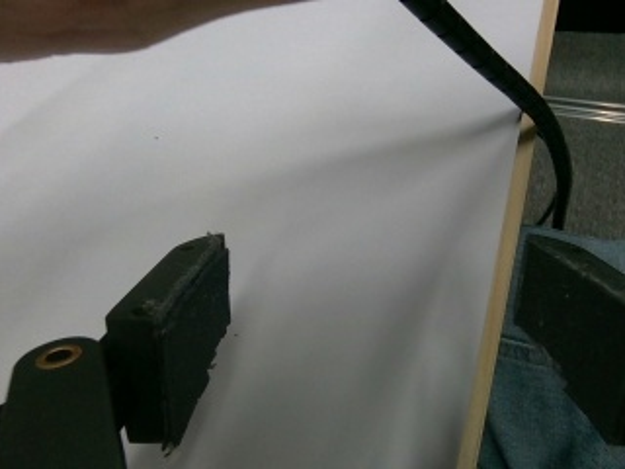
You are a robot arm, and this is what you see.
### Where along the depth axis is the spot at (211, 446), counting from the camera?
0.133 m

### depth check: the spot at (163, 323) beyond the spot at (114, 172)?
No

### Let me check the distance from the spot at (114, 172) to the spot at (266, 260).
0.108 m

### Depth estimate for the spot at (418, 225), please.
0.175 m

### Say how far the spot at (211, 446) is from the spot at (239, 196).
0.109 m

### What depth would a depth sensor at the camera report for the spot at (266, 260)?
0.176 m

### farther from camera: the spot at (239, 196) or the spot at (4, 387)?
The spot at (239, 196)

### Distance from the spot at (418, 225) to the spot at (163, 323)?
0.127 m

